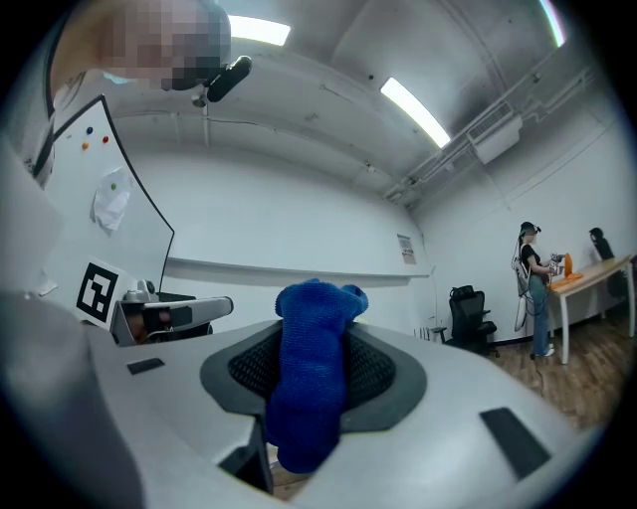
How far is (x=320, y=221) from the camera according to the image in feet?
6.00

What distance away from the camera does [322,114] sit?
1586 mm

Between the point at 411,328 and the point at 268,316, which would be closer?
the point at 268,316

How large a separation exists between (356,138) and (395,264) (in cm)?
201.9

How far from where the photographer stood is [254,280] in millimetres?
1395

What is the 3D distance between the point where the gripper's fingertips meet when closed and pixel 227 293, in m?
1.44

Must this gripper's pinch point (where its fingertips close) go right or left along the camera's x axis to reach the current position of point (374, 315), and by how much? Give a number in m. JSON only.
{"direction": "right", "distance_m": 0.791}

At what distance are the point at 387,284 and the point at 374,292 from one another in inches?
12.83

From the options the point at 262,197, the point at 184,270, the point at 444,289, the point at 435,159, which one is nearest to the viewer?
the point at 184,270

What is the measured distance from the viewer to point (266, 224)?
1.51 metres

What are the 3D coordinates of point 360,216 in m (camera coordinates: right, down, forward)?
(0.684, -0.508, 2.206)

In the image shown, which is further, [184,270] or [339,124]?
[339,124]

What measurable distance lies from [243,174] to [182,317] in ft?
6.37

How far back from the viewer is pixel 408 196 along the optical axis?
8.970 feet

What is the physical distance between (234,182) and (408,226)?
3141 millimetres

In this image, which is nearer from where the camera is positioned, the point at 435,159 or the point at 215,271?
the point at 215,271

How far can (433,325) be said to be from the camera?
217.5cm

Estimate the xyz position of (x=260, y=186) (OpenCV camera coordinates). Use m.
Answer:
(-0.666, -0.754, 1.651)

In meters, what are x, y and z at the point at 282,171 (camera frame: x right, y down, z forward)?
(-0.463, -1.067, 1.886)

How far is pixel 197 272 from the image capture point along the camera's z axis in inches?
46.15

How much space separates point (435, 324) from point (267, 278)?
3057 mm

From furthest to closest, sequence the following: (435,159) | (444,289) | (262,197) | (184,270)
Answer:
(444,289) → (435,159) → (262,197) → (184,270)

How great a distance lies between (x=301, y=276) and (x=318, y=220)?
0.72 meters

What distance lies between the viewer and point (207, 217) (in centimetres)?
126.3

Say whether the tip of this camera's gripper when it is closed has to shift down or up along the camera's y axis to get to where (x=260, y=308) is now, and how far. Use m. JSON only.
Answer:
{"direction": "down", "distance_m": 0.514}

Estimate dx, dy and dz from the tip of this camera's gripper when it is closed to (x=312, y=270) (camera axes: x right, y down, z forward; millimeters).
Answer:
(-35, 171, 1432)

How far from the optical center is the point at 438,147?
1734 millimetres
